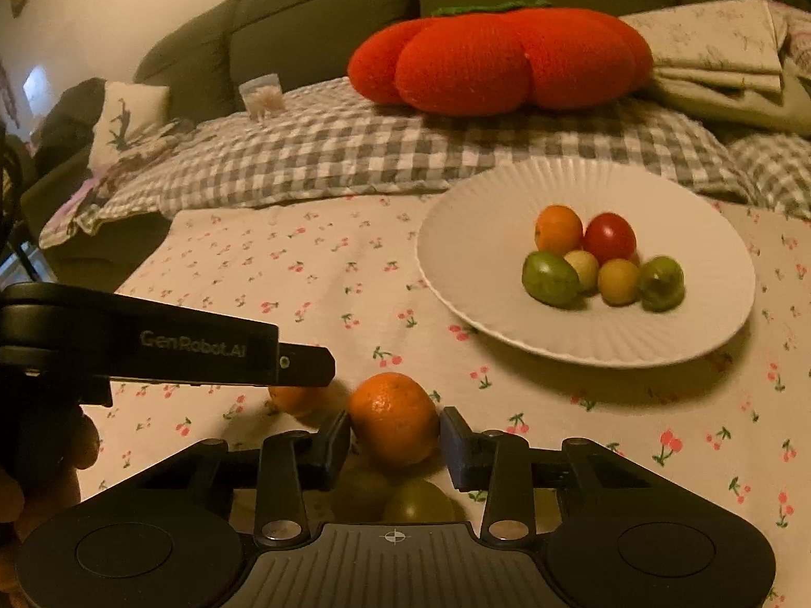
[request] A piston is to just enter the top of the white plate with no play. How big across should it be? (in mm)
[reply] 196 mm
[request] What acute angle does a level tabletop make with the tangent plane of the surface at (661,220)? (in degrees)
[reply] 29 degrees
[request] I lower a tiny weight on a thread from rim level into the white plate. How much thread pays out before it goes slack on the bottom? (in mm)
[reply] 37 mm
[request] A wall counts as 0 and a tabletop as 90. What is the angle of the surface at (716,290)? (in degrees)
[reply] 62 degrees
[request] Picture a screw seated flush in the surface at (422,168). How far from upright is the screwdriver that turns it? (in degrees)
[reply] 40 degrees
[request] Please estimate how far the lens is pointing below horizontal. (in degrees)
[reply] 41 degrees
